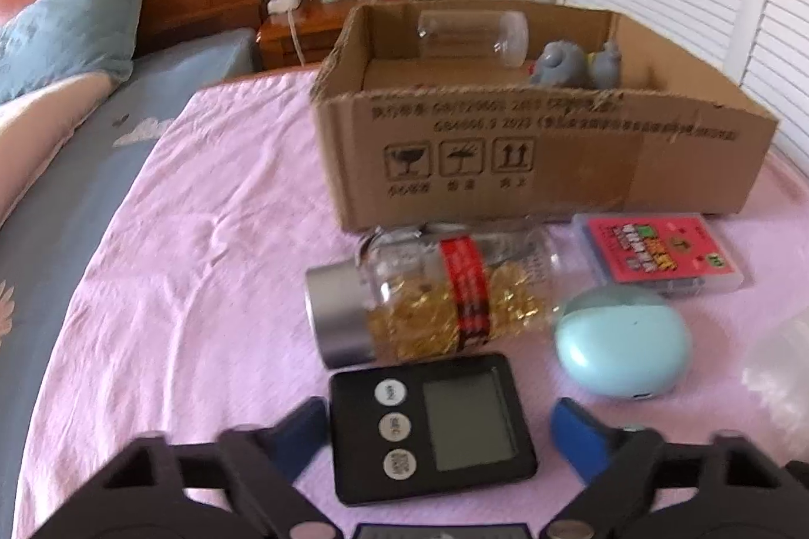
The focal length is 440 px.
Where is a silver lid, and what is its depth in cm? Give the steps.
Location: (336, 310)
Edge pixels: (327, 264), (348, 366)
Span in pixels = √((348 - 327)² + (366 - 264)²) = 104 px
Actual span ≈ 3.7 cm
Depth = focal length · actual span / span in pixels = 440 · 3.7 / 104 = 15.7 cm
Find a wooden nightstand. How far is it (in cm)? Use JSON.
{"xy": [317, 22], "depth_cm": 73.1}
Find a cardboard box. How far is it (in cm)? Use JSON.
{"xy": [422, 141], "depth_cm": 18.2}
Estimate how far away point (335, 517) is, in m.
0.13
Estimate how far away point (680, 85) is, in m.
0.27
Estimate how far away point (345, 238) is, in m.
0.22
